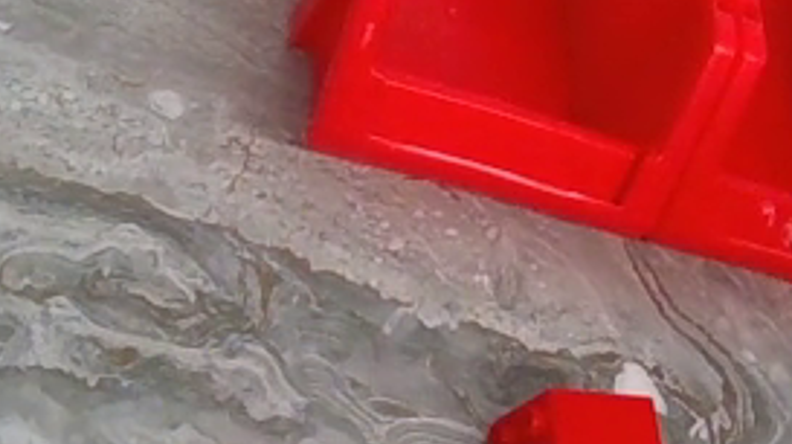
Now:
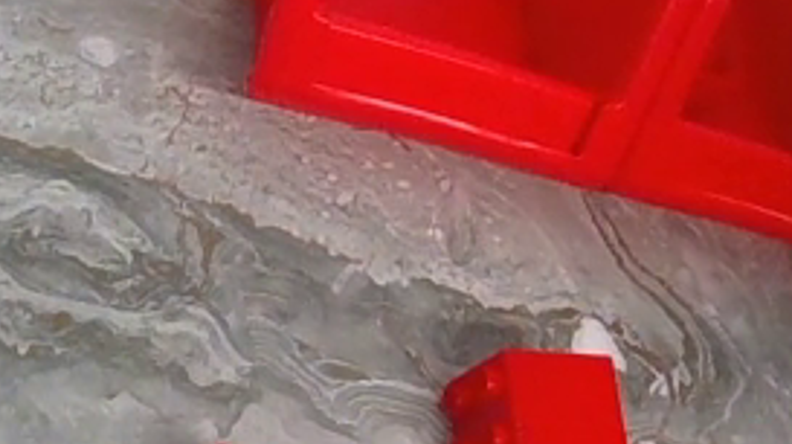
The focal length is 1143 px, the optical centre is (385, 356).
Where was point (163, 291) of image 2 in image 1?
[224, 329]
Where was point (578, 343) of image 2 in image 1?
[620, 386]
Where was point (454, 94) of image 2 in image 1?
[501, 146]
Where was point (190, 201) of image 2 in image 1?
[250, 245]
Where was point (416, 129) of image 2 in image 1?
[465, 178]
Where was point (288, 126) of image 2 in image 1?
[343, 175]
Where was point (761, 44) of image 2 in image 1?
out of view
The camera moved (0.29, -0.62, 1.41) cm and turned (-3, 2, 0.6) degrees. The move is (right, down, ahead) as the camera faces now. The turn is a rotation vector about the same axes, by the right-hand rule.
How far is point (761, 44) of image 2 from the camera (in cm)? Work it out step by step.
Same point in image 1: out of view, so can't triangulate
Depth ≈ 46.7 cm
